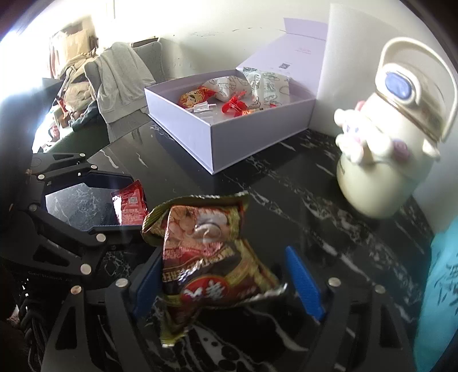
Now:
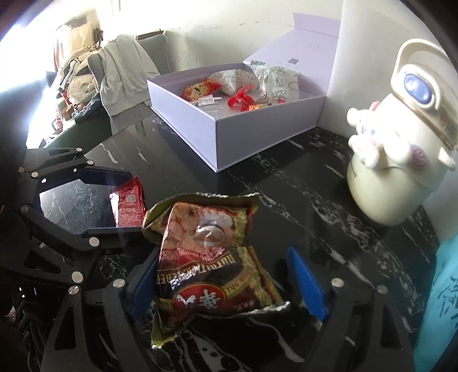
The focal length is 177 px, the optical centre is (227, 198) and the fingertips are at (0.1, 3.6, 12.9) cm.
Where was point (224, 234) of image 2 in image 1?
[221, 231]
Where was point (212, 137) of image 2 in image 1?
[207, 142]
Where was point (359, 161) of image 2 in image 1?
[346, 159]
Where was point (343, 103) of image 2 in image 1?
[332, 105]
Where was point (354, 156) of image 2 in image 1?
[342, 155]
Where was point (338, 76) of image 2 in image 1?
[327, 78]
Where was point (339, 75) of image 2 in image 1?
[328, 77]
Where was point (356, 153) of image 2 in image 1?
[343, 151]
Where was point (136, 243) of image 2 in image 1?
[139, 240]
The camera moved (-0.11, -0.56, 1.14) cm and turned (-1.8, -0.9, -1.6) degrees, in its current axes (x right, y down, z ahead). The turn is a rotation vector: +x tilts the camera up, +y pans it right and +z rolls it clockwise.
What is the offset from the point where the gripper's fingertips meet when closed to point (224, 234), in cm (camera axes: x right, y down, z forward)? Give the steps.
Match in image 1: (221, 231)
Lens distortion: small
Corrected for the turn = (221, 231) rotated by (1.8, 0.9, 1.6) degrees = (223, 225)
Parallax in y = 225 - 234 = -9 px, too small to triangulate
Depth ~ 10.0 cm
Right of the camera = (x - centre x) * depth / focal length = (224 - 227) * 10.0 / 177 = -0.2 cm
Down from the camera = (y - centre y) * depth / focal length = (234 - 198) * 10.0 / 177 = 2.0 cm
Offset = (right, down, depth) - fingertips = (-0.2, 2.0, 10.0) - (0.1, 3.6, 12.9) = (-0.3, -1.6, -2.9) cm
Would closing now pinch that exact spot? no
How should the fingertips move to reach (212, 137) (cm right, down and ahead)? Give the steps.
Match in image 1: (207, 142)
Lens distortion: small
Corrected for the turn = (207, 142) rotated by (1.8, 0.9, 1.6) degrees = (211, 135)
Parallax in y = 135 - 137 = -2 px, too small to triangulate
Depth ~ 14.7 cm
Right of the camera ~ -1.3 cm
Down from the camera ~ -5.3 cm
Offset = (right, down, depth) - fingertips = (-1.3, -5.3, 14.7) - (0.1, 3.6, 12.9) = (-1.4, -8.9, 1.8) cm
Would closing now pinch that exact spot? no
